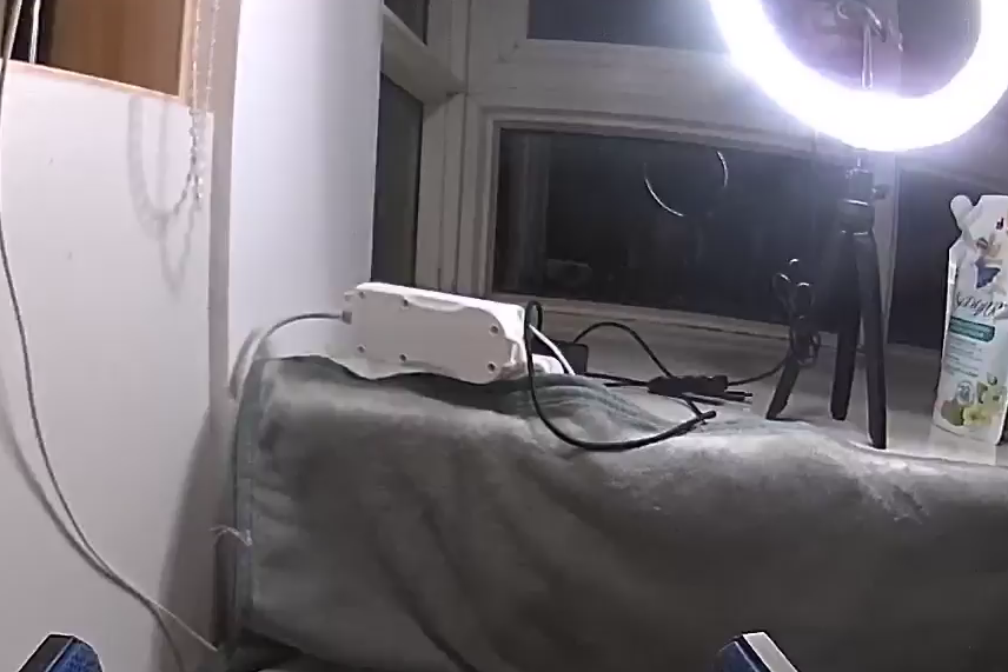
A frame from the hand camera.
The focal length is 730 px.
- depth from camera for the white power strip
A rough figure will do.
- Around 47 cm
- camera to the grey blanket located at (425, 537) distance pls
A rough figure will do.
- Around 47 cm
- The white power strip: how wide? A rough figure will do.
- Around 5 cm
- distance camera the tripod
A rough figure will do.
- Around 47 cm
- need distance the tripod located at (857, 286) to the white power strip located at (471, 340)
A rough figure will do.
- Around 31 cm
